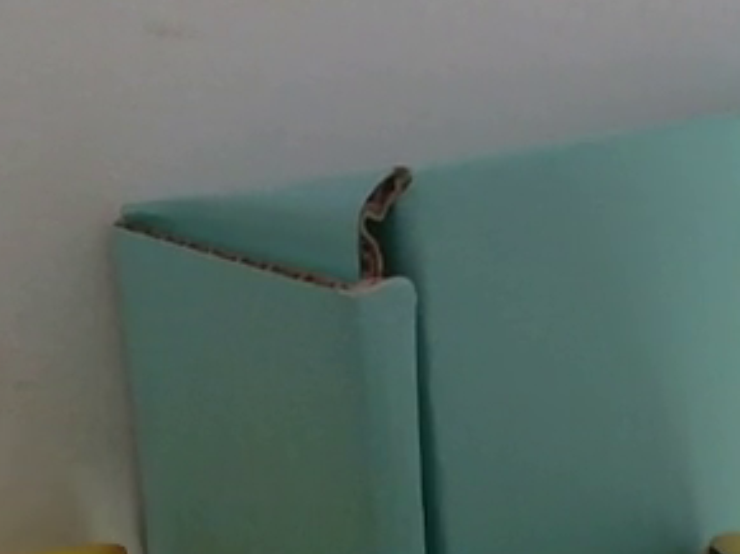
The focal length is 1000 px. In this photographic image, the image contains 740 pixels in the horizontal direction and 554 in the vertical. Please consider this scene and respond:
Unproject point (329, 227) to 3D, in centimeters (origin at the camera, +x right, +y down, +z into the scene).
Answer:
(-0.3, -0.4, 7.3)

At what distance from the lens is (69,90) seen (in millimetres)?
93

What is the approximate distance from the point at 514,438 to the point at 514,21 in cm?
6.6

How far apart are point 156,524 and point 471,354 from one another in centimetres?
4.2

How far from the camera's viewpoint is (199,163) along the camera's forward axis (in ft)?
0.335

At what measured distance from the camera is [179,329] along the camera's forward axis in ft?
0.284

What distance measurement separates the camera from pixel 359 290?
2.65 inches

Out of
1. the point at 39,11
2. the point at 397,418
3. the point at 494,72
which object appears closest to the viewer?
the point at 397,418

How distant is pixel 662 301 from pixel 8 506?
0.064 m

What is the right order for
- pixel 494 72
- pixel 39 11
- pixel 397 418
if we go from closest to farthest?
pixel 397 418
pixel 39 11
pixel 494 72

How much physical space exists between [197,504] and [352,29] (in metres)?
0.054

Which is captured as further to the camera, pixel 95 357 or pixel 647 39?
pixel 647 39

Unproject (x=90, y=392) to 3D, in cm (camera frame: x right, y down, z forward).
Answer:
(-2.7, 1.1, 9.9)

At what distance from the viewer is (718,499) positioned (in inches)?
3.68

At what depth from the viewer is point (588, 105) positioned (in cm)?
13.6

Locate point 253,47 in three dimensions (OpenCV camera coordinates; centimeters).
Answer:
(-1.2, -2.4, 10.3)

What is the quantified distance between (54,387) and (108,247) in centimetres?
1.4

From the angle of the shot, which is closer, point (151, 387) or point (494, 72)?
point (151, 387)

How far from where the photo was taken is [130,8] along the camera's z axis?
0.311 feet

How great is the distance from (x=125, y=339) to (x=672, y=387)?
0.051 metres

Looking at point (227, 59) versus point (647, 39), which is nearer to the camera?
point (227, 59)

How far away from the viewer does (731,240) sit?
0.301 feet

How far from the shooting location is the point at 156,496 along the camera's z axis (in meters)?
0.098
